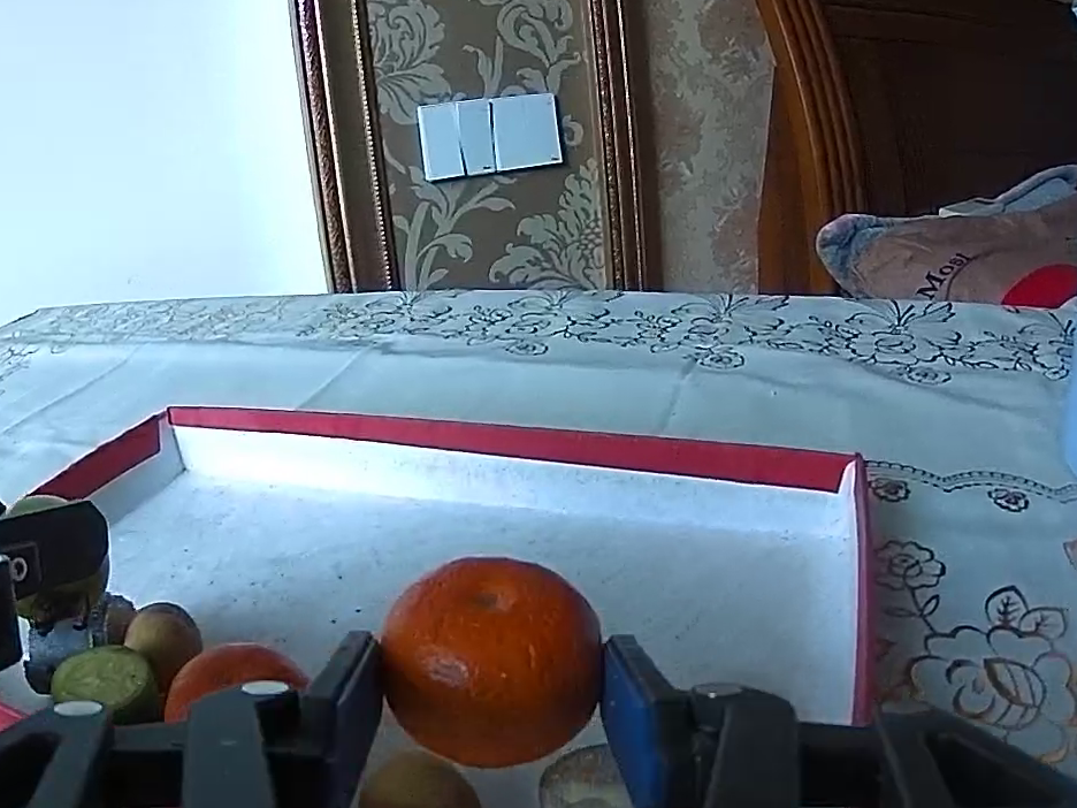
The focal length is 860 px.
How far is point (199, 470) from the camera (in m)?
0.402
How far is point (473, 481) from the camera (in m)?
0.347
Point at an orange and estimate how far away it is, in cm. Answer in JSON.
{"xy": [491, 650], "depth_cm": 12.9}
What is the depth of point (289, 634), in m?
0.285
